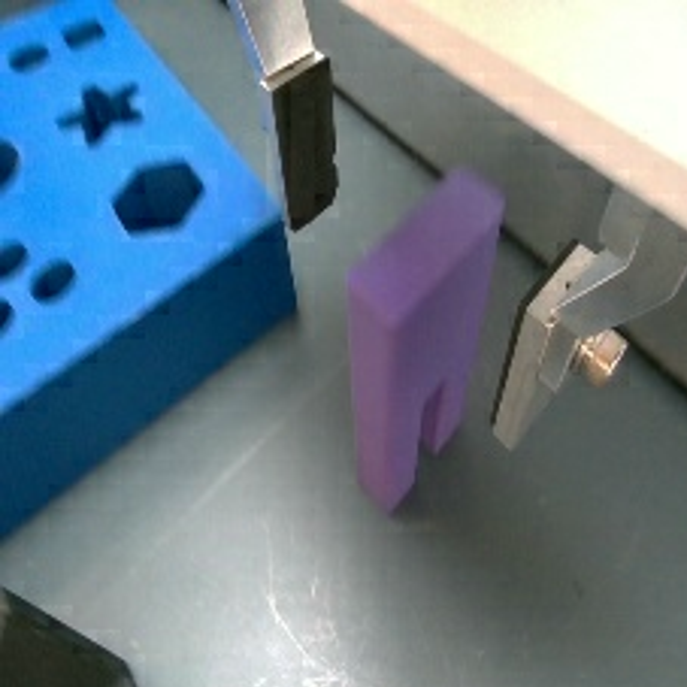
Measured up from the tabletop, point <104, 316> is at 5.0 cm.
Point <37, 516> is 0.0 cm above the tabletop.
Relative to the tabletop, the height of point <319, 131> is 11.3 cm.
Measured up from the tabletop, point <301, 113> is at 11.9 cm.
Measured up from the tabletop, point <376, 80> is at 1.8 cm.
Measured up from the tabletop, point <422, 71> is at 3.2 cm.
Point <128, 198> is 4.4 cm above the tabletop.
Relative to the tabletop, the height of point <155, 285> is 5.0 cm.
